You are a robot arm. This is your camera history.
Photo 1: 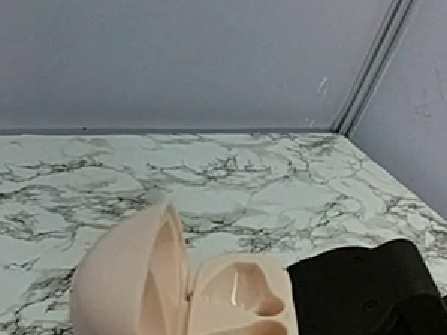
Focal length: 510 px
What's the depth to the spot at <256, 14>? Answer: 72.6 cm.
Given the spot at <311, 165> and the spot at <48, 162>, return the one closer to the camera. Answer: The spot at <48, 162> is closer to the camera.
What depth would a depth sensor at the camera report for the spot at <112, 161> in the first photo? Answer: It's 61.3 cm away.
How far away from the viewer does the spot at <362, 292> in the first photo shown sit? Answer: Somewhere near 20.1 cm.
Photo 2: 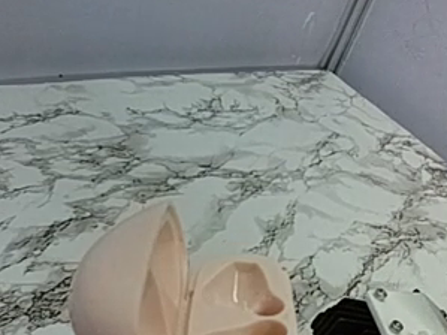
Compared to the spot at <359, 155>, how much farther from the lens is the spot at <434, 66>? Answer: About 13.6 cm further away.
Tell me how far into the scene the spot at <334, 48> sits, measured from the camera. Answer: The camera is 94.8 cm from the spot at <334, 48>.
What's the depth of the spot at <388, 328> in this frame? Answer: That's 23.6 cm.
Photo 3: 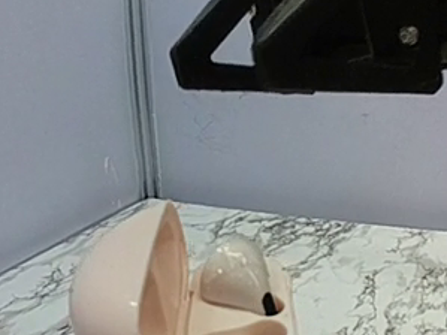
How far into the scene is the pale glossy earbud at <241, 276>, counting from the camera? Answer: Approximately 9.5 cm.
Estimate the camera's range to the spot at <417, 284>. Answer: 59.6 cm.
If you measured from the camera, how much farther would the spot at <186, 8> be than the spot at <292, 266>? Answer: Roughly 24.1 cm.
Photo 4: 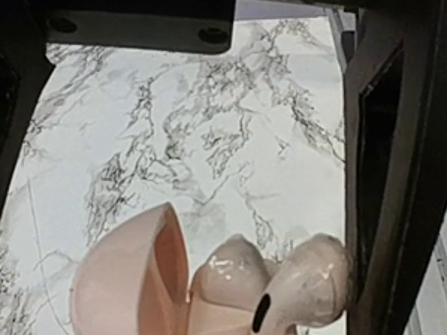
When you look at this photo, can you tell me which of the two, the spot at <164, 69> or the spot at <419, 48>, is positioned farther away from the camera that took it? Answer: The spot at <164, 69>.
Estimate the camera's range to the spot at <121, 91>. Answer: 54.1 cm.
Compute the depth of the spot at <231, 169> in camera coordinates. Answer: Estimated at 41.4 cm.
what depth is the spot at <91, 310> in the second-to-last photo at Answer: 7.7 cm.
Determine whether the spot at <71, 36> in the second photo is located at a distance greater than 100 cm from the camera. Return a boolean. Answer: false
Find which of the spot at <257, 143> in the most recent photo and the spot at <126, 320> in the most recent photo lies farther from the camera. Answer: It's the spot at <257, 143> in the most recent photo.
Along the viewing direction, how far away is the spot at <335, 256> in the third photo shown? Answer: That's 70.3 cm.
